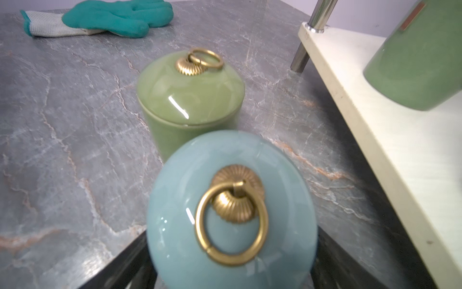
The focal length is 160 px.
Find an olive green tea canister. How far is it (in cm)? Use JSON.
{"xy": [190, 88], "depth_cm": 10.0}
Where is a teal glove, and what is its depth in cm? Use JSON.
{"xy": [127, 18], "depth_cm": 28.9}
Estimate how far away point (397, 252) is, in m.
0.143
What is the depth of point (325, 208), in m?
0.157
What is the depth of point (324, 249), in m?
0.073
